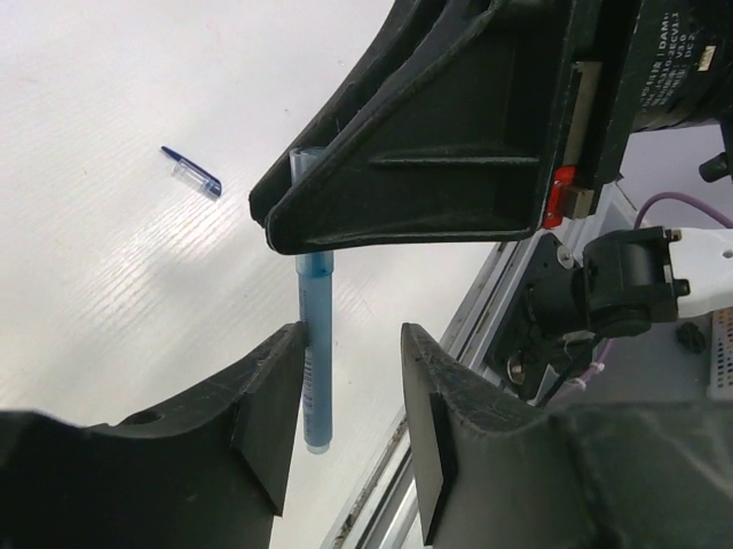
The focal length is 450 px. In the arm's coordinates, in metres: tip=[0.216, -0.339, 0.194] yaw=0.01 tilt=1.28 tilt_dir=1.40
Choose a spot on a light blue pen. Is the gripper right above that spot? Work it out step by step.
Light blue pen: pixel (314, 268)
Spot straight below the gripper: (219, 386)
Offset right in the image ≈ -0.018 m, after correcting for the viewing angle (in raw pixels, the point is right of the landing spot)
Offset up in the image ≈ 0.015 m
Image right, in the arm's axes = (cos(yaw), sin(yaw)) = (cos(0.01), sin(0.01)) = (1.000, 0.010)
Image up, in the arm's axes = (-sin(yaw), cos(yaw)) = (-0.010, 1.000)
Move = offset right × image right + offset up × image up = -0.018 × (1.000, 0.010) + 0.015 × (-0.010, 1.000) = (-0.018, 0.015) m
New position = tip + move = (0.216, -0.339) + (-0.018, 0.015) = (0.198, -0.324) m
Distance to move = √((-0.018)² + 0.015²) = 0.023 m
Lined up (within 0.02 m)? 0.023 ≥ 0.02, so no
